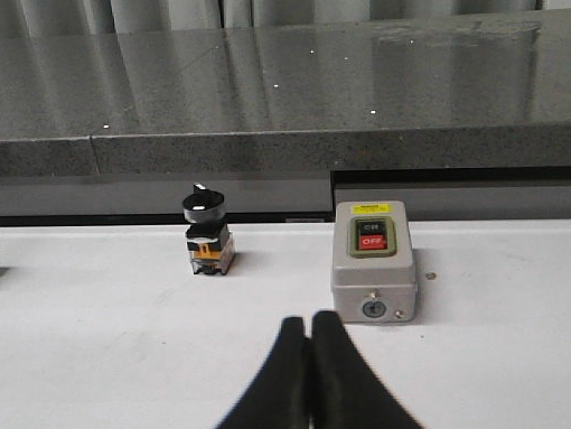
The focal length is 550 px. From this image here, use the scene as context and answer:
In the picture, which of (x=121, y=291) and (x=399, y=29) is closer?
(x=121, y=291)

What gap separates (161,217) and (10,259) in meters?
0.140

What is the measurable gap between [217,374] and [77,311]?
0.142 m

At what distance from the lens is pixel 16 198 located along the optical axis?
583mm

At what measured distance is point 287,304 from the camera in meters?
0.425

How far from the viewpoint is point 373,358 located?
364mm

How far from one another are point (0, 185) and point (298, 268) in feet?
1.079

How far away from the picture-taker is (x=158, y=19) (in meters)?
1.112

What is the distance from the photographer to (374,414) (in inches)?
2.97

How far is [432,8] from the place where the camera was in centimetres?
104.0

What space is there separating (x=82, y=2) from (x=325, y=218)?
827 mm

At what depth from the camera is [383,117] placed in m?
0.507

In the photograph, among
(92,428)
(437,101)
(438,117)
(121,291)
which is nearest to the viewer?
(92,428)

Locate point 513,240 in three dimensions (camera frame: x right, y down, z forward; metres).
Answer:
(0.198, 0.022, 0.475)

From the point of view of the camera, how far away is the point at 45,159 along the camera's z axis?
0.534 metres

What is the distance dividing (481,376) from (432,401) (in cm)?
3.8

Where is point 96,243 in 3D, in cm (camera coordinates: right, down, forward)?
(-18.0, 2.8, 53.6)

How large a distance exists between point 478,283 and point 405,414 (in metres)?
0.373

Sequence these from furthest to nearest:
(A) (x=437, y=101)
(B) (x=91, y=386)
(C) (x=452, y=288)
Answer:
(A) (x=437, y=101)
(C) (x=452, y=288)
(B) (x=91, y=386)

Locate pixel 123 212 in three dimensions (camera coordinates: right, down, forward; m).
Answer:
(-0.165, -0.002, 0.572)

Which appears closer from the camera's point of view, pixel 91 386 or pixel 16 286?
pixel 91 386

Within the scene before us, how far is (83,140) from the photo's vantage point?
51.8cm

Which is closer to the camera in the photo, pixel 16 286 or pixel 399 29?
pixel 16 286
